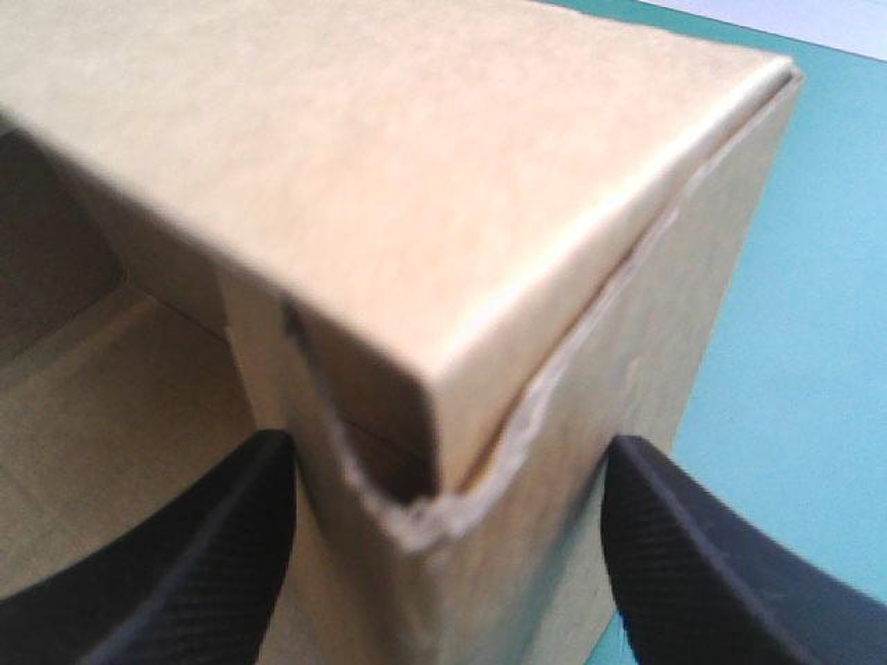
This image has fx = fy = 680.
> Where is the box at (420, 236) vertically relative to where my hand is pointing, in the wrist camera image (millimetres)?
Up by 51 mm.
> Which direction and how far sideways to align the fingertips with the box (millimetres)?
Left by 4 mm.
